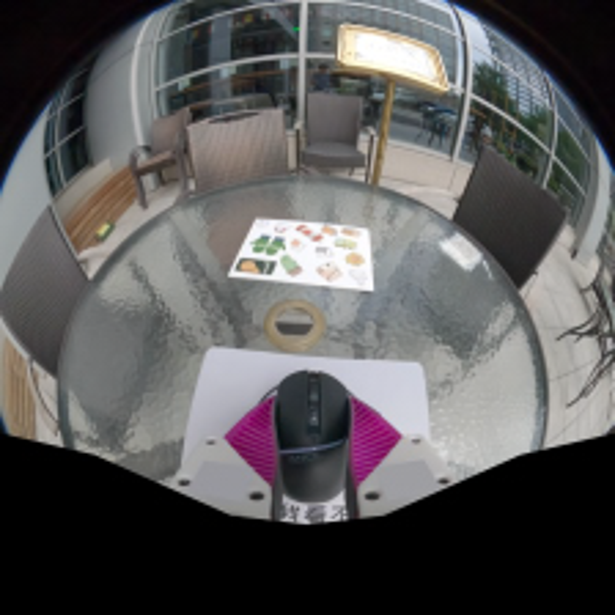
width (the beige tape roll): 3.0 inches
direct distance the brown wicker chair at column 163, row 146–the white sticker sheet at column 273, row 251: 109.1 inches
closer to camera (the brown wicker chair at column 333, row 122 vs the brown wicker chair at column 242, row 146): The brown wicker chair at column 242, row 146
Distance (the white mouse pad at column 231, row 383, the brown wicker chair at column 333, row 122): 93.0 inches
